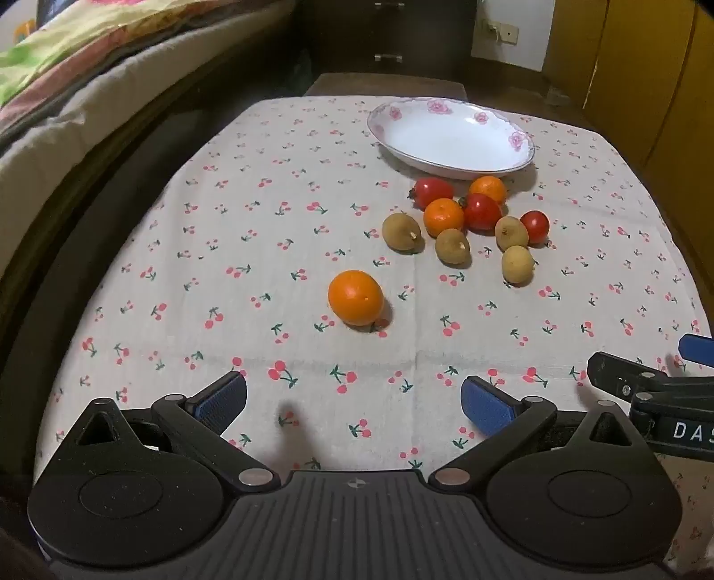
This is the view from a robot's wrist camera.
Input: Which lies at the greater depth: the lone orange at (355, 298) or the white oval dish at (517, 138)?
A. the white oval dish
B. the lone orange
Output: A
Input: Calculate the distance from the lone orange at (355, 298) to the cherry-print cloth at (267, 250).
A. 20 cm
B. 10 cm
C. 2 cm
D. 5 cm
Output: B
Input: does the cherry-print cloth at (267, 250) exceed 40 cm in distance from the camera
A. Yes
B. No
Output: B
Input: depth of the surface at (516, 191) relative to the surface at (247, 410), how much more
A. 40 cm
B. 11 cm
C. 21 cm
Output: B
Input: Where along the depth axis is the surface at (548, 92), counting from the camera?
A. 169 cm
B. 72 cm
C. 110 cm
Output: C
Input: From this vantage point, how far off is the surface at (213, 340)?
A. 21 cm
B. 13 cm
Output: A
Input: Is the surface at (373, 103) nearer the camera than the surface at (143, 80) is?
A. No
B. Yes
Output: A
